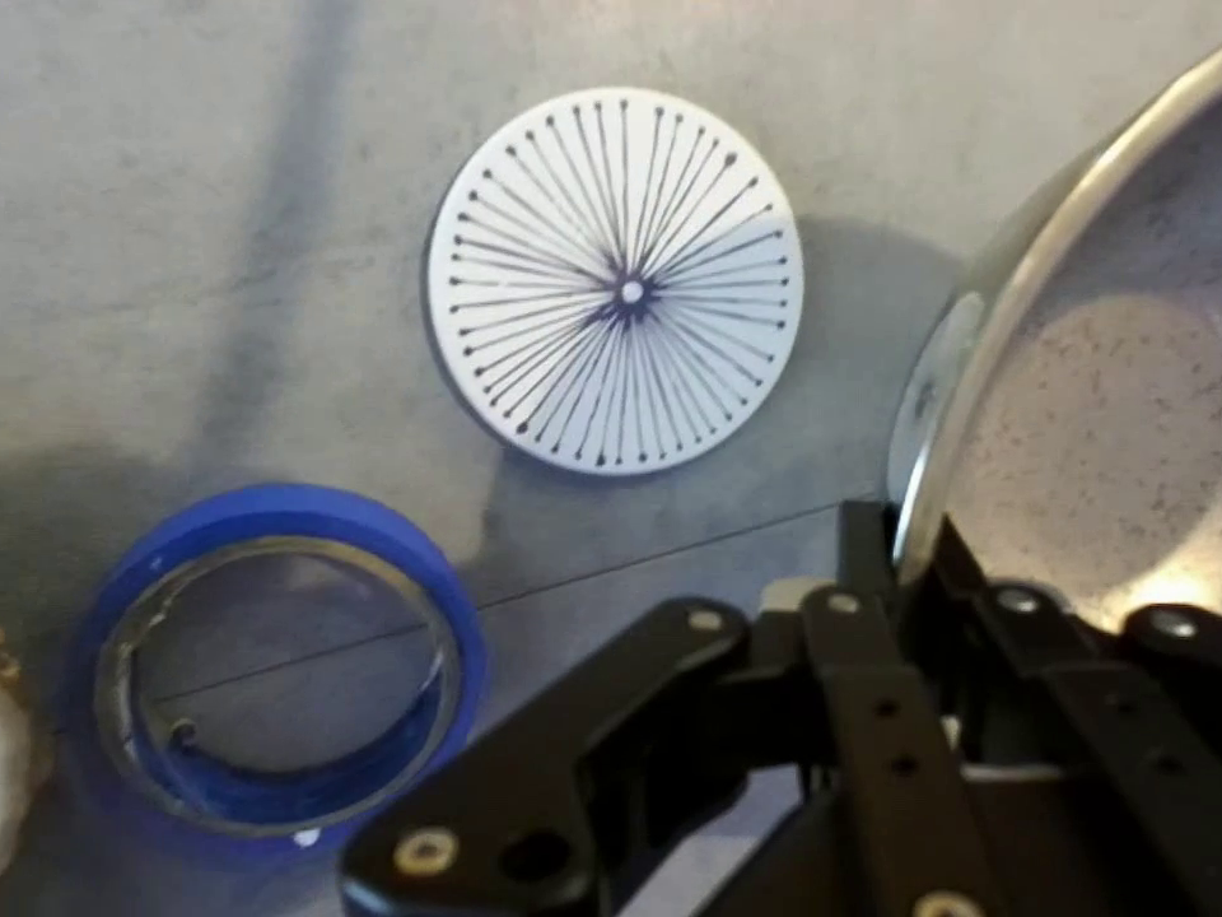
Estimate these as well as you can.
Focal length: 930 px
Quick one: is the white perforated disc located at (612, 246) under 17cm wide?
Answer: yes
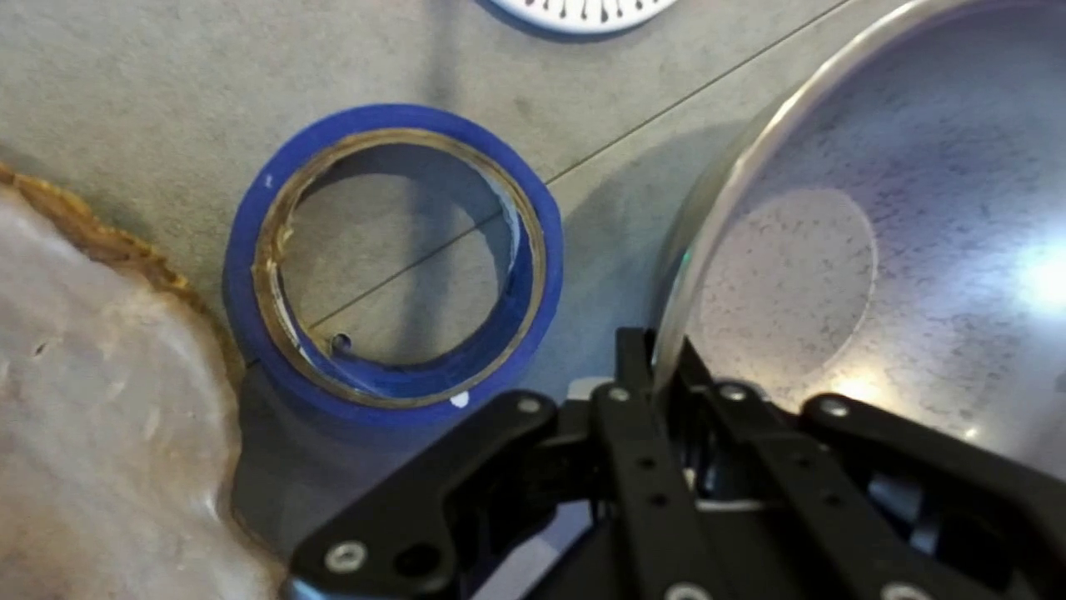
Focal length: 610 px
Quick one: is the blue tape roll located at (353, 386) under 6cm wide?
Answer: no
